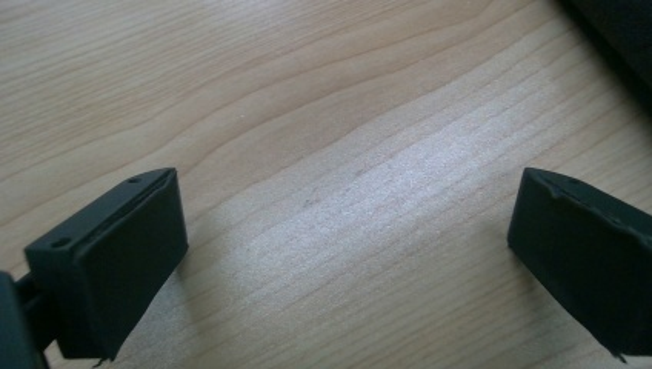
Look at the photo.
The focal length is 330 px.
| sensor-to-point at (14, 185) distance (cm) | 11 |
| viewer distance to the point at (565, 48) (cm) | 13 |
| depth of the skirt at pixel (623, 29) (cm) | 12 |
